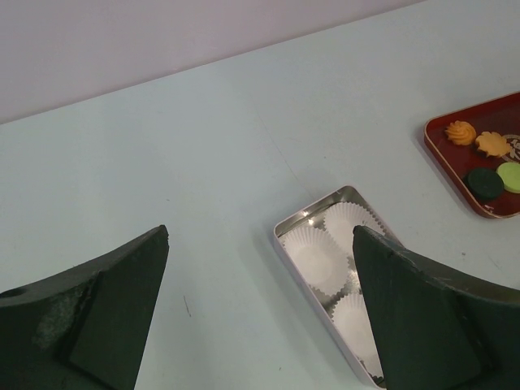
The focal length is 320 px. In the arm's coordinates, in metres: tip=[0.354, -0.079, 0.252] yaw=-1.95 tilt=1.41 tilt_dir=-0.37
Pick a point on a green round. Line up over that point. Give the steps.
Green round: at (508, 171)
Spot straight below the gripper: (273, 319)
Gap right in the picture ≈ 0.317 m
Gap up in the picture ≈ 0.179 m
Picture right, in the arm's axes = (cos(yaw), sin(yaw)) = (cos(-1.95), sin(-1.95)) = (-0.370, -0.929)
Picture up, in the arm's axes = (-sin(yaw), cos(yaw)) = (0.929, -0.370)
Move = gap right × picture right + gap up × picture up = 0.317 × (-0.370, -0.929) + 0.179 × (0.929, -0.370) = (0.049, -0.361) m
Goal = tip + move = (0.354, -0.079) + (0.049, -0.361) = (0.403, -0.440) m
Length of the move = √(0.049² + (-0.361)²) = 0.364 m
Lined up before moving (within 0.02 m)? 0.364 ≥ 0.02, so no
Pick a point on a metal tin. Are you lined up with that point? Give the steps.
Metal tin: at (311, 215)
Spot straight below the gripper: (273, 319)
Gap right in the picture ≈ 0.050 m
Gap up in the picture ≈ 0.113 m
Picture right, in the arm's axes = (cos(yaw), sin(yaw)) = (cos(-1.95), sin(-1.95)) = (-0.370, -0.929)
Picture up, in the arm's axes = (-sin(yaw), cos(yaw)) = (0.929, -0.370)
Move = gap right × picture right + gap up × picture up = 0.050 × (-0.370, -0.929) + 0.113 × (0.929, -0.370) = (0.086, -0.088) m
Goal = tip + move = (0.354, -0.079) + (0.086, -0.088) = (0.440, -0.167) m
Length of the move = √(0.086² + (-0.088)²) = 0.123 m
Lined up (within 0.02 m)? 0.123 ≥ 0.02, so no
